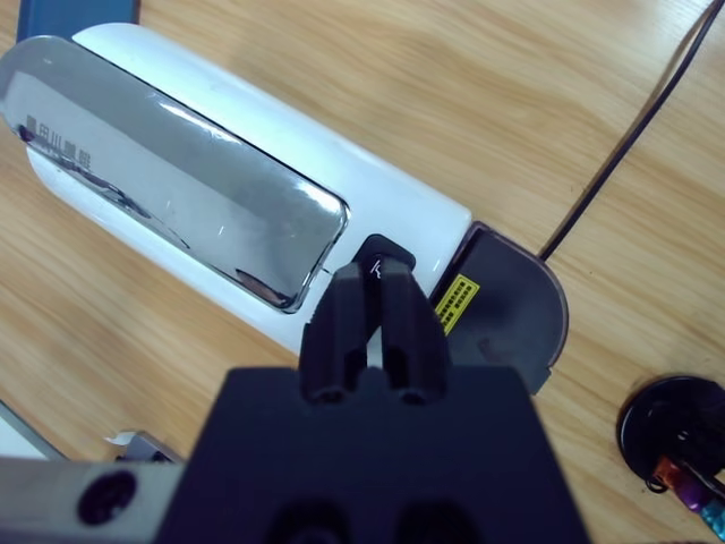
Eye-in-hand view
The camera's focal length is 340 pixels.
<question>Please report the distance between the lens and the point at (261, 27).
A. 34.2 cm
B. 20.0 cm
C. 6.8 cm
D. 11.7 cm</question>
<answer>A</answer>
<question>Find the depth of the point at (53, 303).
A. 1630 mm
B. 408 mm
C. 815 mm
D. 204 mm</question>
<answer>B</answer>
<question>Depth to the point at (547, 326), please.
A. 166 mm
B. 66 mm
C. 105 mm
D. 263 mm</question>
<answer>A</answer>
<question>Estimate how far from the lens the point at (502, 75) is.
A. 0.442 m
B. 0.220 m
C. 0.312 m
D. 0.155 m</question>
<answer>C</answer>
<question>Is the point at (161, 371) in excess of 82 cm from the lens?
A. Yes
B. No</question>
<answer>B</answer>
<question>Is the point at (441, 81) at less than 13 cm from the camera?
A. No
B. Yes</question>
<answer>A</answer>
